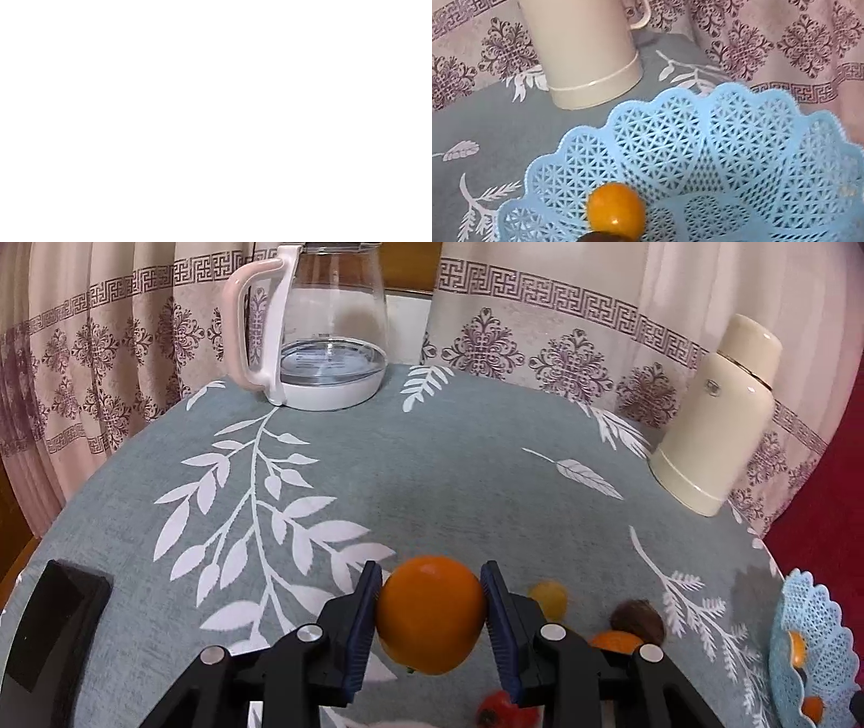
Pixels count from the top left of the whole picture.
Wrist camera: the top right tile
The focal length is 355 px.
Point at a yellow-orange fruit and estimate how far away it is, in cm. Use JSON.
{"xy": [616, 210], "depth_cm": 21.1}
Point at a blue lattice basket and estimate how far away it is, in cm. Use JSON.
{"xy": [751, 140], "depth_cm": 24.4}
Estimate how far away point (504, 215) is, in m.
0.20
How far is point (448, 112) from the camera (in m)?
0.50
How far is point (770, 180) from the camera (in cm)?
22.9
